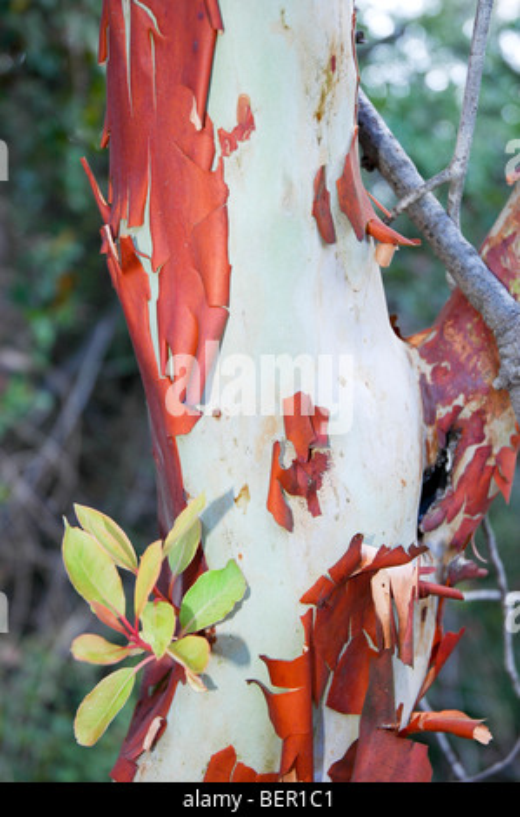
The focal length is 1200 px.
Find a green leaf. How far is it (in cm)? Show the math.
Pixel: (93, 571)
Edge pixels: (65, 527), (120, 614)
Size in pixels = sqrt((120 - 65)^2 + (614 - 527)^2) = 103 px
Real size: about 5.1 cm
Distance from the camera = focal length * real size / size in pixels = 1200 * 5.1 / 103 = 59.4 cm
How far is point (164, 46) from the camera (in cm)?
60.6
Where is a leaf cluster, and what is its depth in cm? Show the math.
Pixel: (148, 607)
Edge pixels: (93, 744), (193, 499)
Size in pixels = sqrt((193 - 93)^2 + (744 - 499)^2) = 265 px
Real size: about 13.2 cm
Distance from the camera = focal length * real size / size in pixels = 1200 * 13.2 / 265 = 59.8 cm
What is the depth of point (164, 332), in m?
0.623
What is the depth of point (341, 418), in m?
0.615
